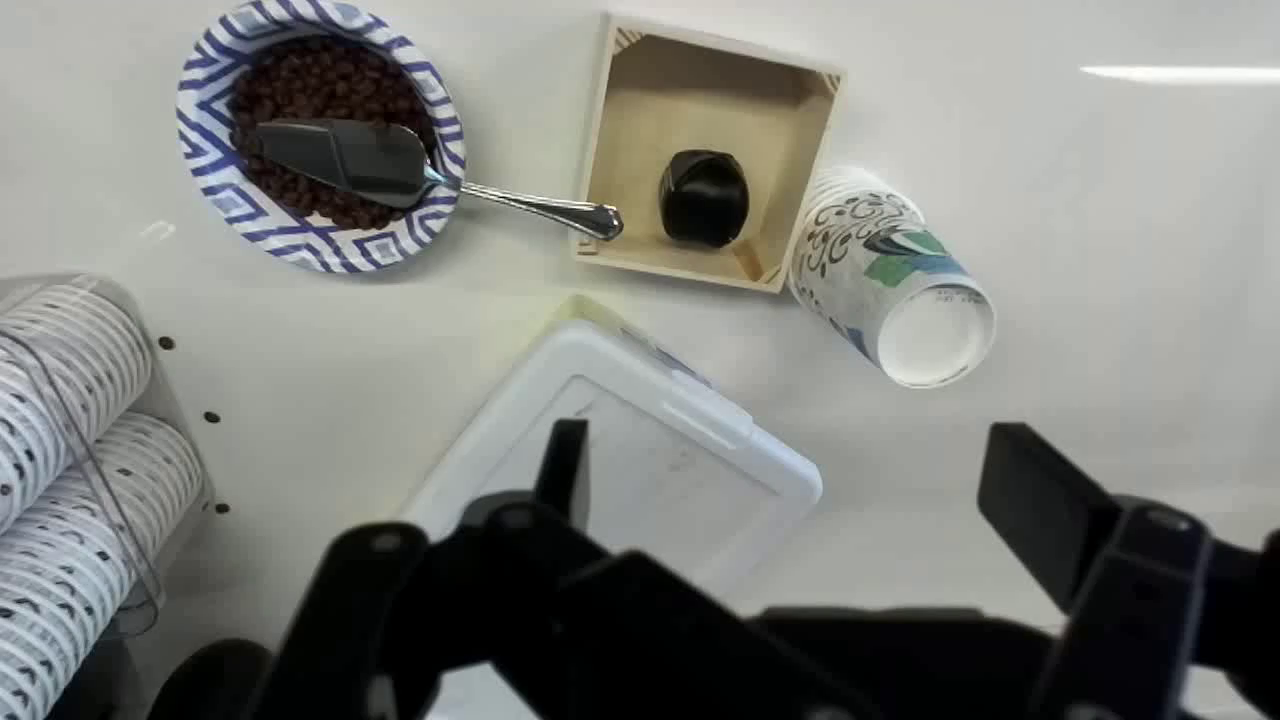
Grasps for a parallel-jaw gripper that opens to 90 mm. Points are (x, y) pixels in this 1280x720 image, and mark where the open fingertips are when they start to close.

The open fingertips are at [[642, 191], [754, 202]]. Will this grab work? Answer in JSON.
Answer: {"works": true}

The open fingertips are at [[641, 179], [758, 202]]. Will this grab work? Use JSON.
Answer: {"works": true}

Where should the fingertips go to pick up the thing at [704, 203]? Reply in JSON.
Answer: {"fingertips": [[642, 175], [755, 214]]}

